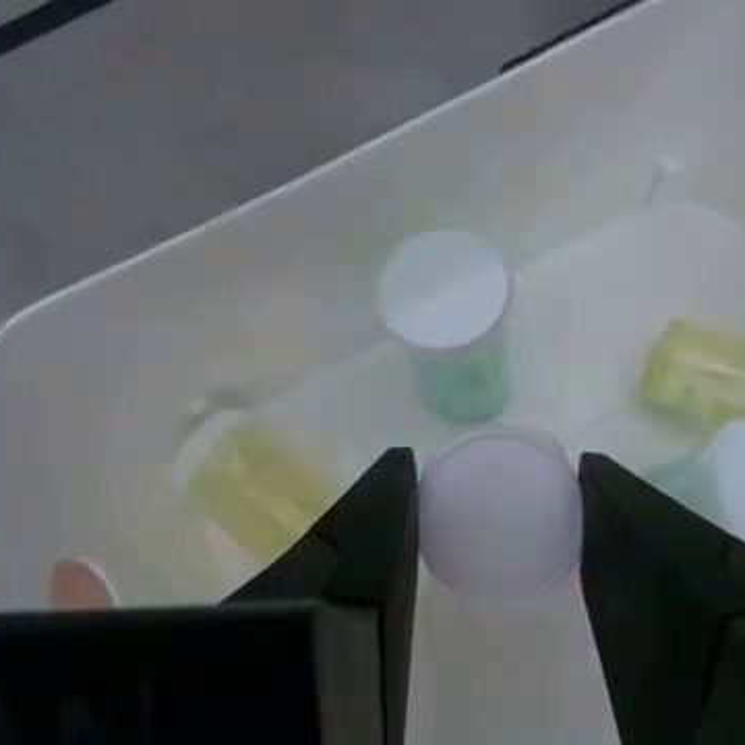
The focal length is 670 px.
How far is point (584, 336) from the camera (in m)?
0.193
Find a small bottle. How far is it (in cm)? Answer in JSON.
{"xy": [719, 379], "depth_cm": 18.6}
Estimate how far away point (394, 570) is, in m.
0.077
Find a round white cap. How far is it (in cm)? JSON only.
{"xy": [443, 286], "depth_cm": 13.2}
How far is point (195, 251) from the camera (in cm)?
12.7
